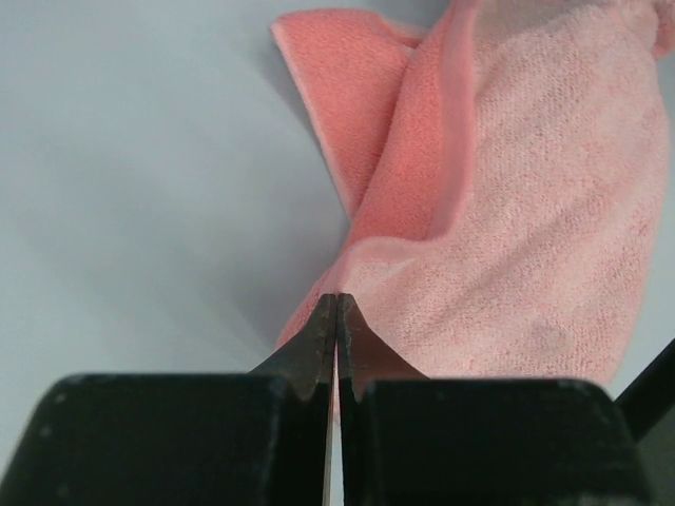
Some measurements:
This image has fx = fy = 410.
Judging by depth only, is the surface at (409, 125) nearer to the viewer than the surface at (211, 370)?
yes
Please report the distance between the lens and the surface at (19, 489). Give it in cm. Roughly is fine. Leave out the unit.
3
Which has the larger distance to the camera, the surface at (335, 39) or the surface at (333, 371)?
surface at (335, 39)
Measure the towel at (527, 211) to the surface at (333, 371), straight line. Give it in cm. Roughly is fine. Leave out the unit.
15
